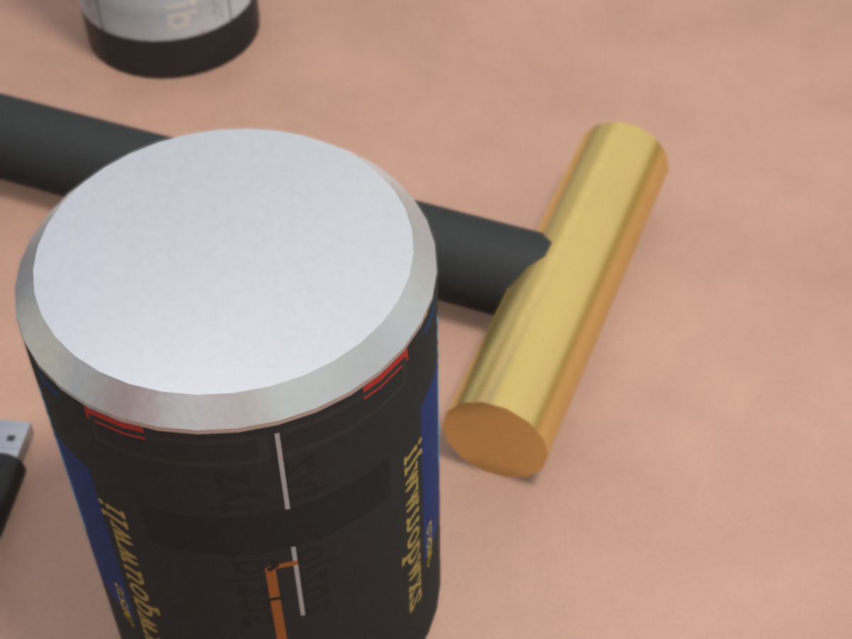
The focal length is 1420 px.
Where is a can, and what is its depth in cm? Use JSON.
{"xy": [245, 387], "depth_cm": 22.7}
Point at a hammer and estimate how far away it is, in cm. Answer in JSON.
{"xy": [476, 265], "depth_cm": 37.0}
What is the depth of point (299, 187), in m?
0.259
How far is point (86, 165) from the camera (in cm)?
40.0
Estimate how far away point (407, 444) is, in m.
0.257
